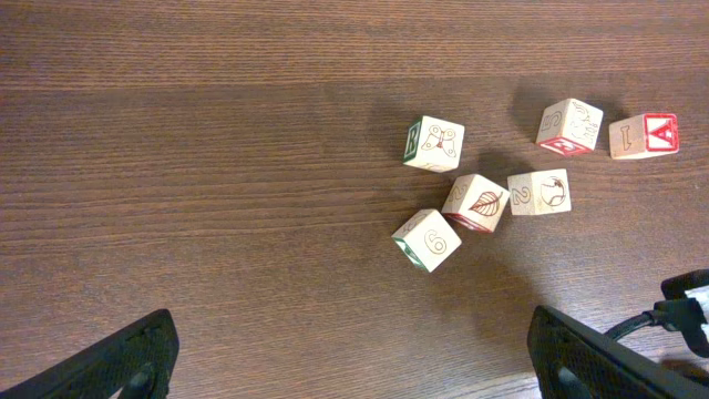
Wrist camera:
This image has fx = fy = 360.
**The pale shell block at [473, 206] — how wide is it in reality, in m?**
I'd put it at 0.038 meters.

